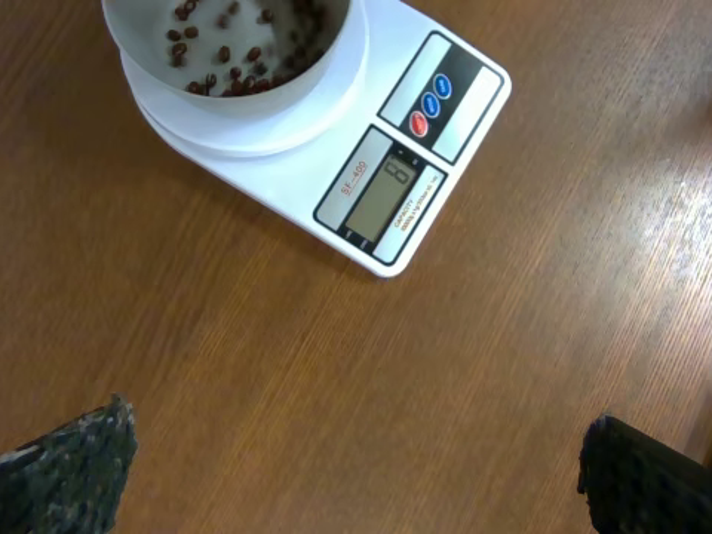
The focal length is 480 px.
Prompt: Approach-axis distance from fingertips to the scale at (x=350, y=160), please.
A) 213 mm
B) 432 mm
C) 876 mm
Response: A) 213 mm

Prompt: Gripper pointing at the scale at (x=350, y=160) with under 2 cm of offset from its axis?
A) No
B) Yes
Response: B) Yes

